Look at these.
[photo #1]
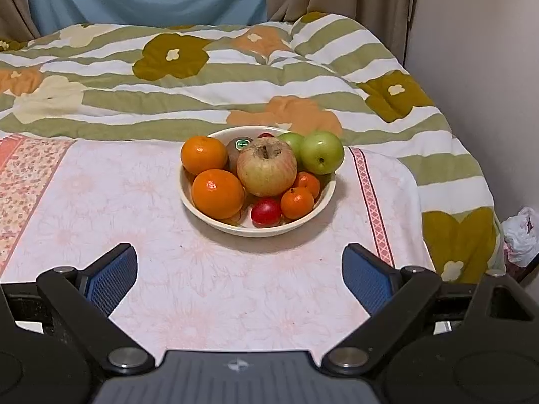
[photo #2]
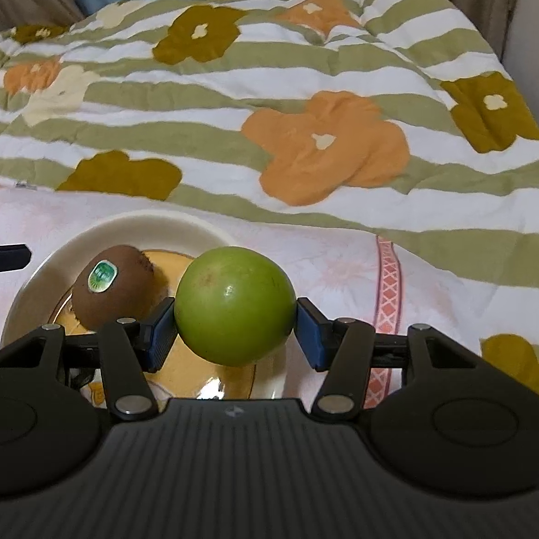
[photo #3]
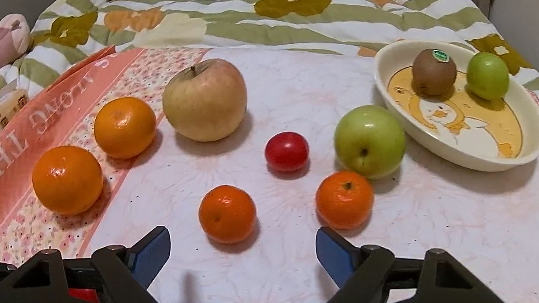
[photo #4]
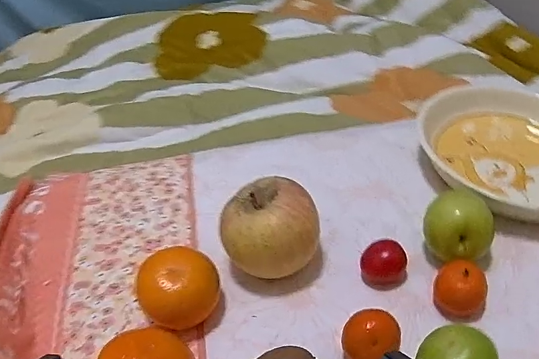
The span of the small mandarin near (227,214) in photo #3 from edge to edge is 37 mm.
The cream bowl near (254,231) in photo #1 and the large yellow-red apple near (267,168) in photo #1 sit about 72 mm from each other.
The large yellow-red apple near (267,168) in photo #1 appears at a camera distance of 420 mm.
